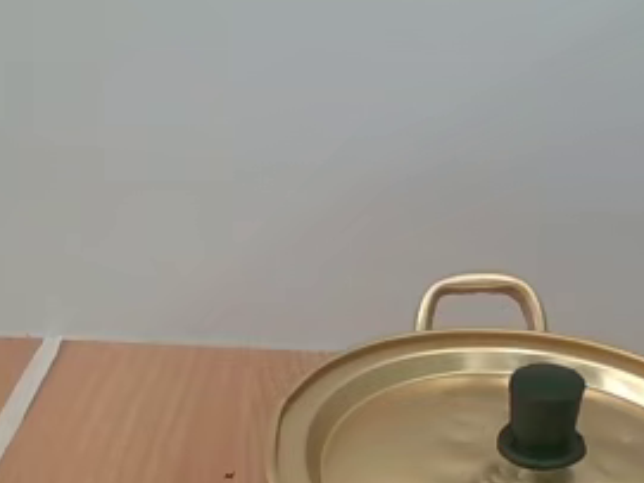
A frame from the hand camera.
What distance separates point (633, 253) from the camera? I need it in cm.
Close to 46.4 cm.
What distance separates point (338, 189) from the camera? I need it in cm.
Close to 45.9 cm.
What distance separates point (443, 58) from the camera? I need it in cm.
Close to 43.3 cm.
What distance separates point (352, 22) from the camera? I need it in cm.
Close to 43.0 cm.
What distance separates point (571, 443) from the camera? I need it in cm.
Close to 27.5 cm.
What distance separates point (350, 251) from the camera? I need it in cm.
Close to 47.1 cm.
